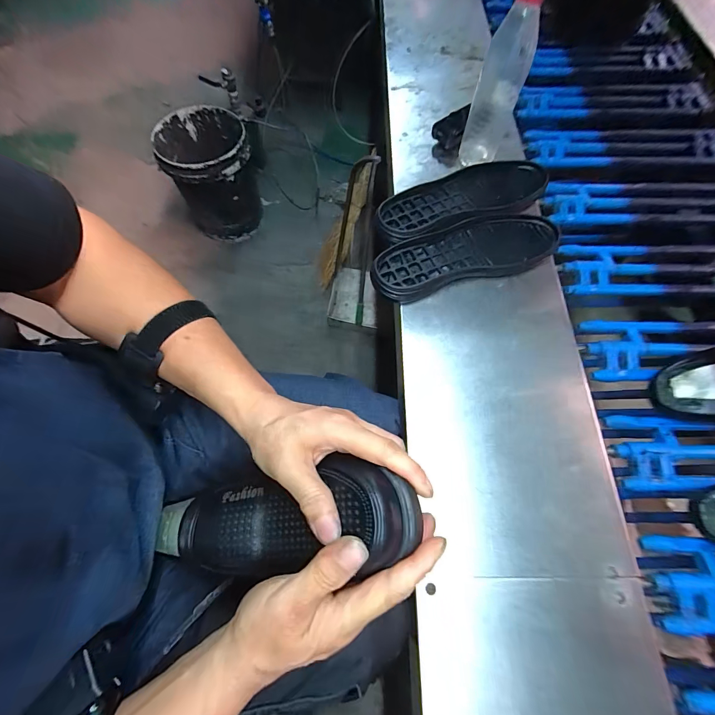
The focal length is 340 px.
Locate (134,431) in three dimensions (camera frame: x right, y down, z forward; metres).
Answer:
(-0.201, 0.067, 0.308)

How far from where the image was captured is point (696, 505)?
0.39 m

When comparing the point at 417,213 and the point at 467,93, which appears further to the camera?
the point at 467,93

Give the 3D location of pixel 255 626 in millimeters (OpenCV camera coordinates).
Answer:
(-62, 165, 209)

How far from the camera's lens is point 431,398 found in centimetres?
43.4

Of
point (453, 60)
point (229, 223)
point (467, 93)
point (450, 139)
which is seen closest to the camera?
point (450, 139)

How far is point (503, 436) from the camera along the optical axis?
15.90 inches

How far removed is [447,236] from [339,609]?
476 millimetres

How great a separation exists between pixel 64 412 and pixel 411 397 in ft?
1.11

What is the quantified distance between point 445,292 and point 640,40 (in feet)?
2.88

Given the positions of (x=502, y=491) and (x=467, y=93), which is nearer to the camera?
(x=502, y=491)

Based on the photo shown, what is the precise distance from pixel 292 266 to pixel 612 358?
1.22m

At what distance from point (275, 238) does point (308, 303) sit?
37.6 centimetres

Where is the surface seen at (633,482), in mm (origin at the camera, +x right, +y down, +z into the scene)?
(340, 154, 419)

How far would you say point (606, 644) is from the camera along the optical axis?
332 mm

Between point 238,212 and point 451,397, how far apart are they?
124.4 centimetres

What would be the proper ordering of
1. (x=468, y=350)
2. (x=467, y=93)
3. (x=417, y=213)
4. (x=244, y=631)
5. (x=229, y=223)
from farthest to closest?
(x=229, y=223), (x=467, y=93), (x=417, y=213), (x=468, y=350), (x=244, y=631)

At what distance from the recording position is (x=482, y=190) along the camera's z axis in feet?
1.80

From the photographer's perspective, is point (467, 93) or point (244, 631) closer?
point (244, 631)

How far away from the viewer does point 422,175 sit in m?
0.59

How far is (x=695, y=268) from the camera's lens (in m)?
0.55

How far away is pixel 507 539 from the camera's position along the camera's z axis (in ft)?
1.19

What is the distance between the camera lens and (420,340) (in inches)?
18.19
